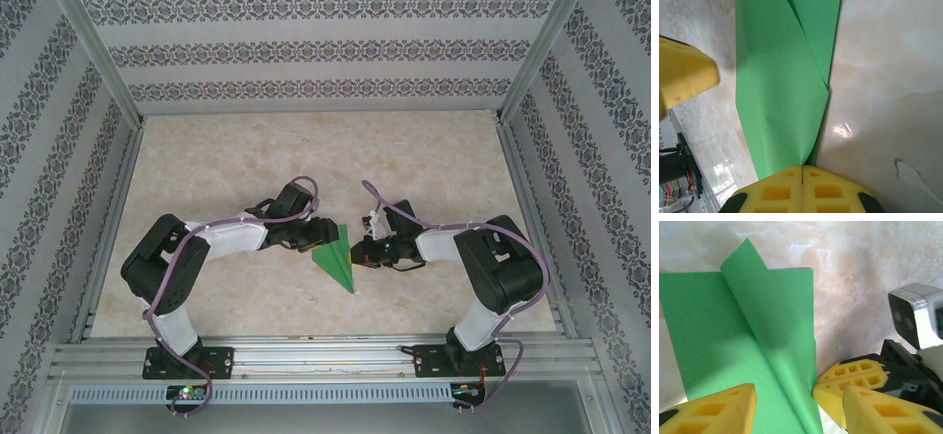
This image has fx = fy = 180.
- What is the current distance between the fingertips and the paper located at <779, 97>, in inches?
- Approximately 1.7 inches
